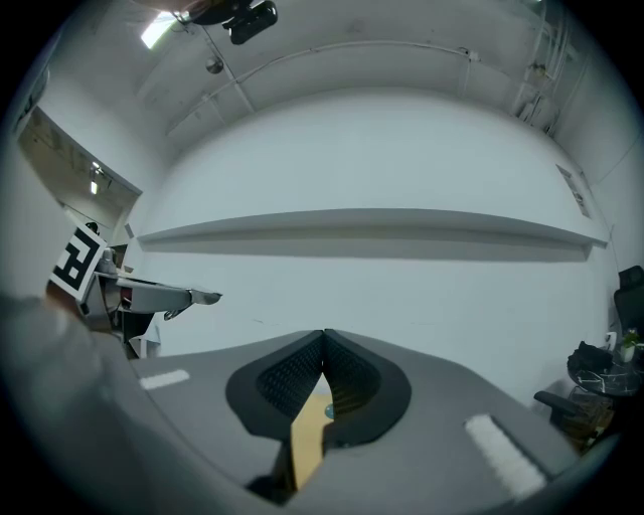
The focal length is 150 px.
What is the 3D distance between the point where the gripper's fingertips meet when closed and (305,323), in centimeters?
58.1

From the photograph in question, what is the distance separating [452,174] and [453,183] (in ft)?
0.202

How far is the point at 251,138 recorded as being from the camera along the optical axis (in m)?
1.030

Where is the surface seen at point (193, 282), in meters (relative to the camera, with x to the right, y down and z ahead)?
(-0.906, 0.187, 0.860)

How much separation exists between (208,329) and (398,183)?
1.252 meters

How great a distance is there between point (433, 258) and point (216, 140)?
2306mm

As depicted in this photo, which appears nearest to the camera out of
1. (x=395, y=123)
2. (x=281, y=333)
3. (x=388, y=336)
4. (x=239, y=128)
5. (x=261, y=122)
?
(x=388, y=336)

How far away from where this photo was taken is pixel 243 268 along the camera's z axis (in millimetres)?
790

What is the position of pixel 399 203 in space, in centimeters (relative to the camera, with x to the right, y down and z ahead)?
(29.2, -19.8, 53.2)

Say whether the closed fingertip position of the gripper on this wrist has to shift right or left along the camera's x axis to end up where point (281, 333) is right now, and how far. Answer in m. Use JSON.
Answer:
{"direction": "left", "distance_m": 0.187}

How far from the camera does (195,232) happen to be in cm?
94.4

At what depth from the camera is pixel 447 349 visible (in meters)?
0.457

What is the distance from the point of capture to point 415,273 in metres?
0.588

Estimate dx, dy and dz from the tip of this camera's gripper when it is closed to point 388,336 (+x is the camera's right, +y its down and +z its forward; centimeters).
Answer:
(26.6, 27.1, 43.1)

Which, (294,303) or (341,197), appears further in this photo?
(294,303)

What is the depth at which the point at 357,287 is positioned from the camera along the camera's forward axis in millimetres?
628

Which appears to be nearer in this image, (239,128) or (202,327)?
(202,327)

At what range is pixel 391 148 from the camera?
2.098ft

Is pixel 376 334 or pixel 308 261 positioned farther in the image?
pixel 308 261

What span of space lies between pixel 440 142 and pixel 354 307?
0.981 meters

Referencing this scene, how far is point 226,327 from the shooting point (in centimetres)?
70.2

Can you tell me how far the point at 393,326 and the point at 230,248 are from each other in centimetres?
96.7

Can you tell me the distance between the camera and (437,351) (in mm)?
467

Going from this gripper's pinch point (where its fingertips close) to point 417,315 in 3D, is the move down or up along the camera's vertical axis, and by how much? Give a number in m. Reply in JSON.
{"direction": "down", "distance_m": 0.190}

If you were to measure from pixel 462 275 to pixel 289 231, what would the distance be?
861 millimetres

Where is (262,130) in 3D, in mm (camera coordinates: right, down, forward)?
(-531, -1077, 1036)

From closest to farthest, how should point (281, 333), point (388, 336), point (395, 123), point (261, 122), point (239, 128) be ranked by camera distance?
1. point (388, 336)
2. point (281, 333)
3. point (395, 123)
4. point (261, 122)
5. point (239, 128)
